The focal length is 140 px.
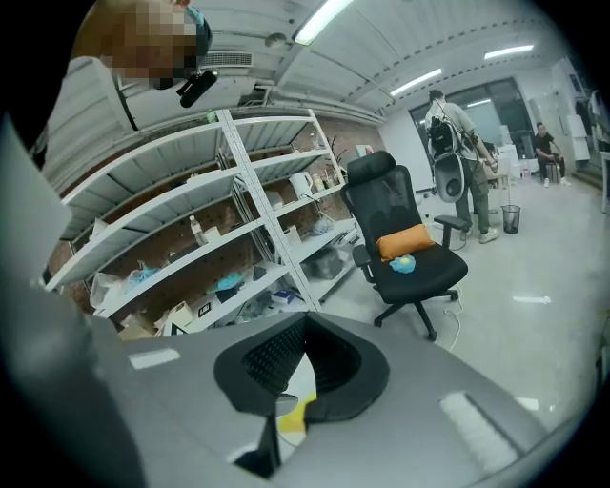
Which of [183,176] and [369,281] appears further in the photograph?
[183,176]

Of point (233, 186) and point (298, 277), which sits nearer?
point (298, 277)

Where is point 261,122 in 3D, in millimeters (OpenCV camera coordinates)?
(-388, -1032, 1000)

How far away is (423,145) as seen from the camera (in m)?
2.84

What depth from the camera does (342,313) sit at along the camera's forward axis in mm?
1164

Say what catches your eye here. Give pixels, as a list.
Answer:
- cob (294, 413)

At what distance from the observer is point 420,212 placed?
7.658ft

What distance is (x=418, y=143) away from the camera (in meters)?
2.88

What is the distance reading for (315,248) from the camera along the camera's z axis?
1.30 meters

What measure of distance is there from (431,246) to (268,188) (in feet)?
5.68

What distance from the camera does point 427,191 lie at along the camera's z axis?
3.26 metres

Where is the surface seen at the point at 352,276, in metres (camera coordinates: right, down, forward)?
(0.523, 0.399, 1.591)

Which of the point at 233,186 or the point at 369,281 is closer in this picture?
the point at 369,281

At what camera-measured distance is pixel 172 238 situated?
1.12m

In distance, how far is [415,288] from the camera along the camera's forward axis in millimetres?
560

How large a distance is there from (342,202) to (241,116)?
2.03 m

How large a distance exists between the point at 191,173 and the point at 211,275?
1.09 meters

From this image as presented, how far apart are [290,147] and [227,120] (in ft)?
3.64
